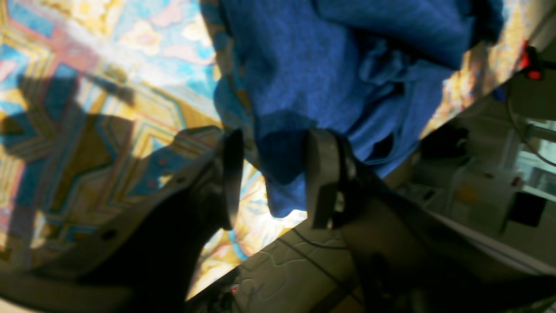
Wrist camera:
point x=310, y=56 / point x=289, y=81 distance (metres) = 0.016
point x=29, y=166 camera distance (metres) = 0.092
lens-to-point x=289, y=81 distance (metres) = 0.111
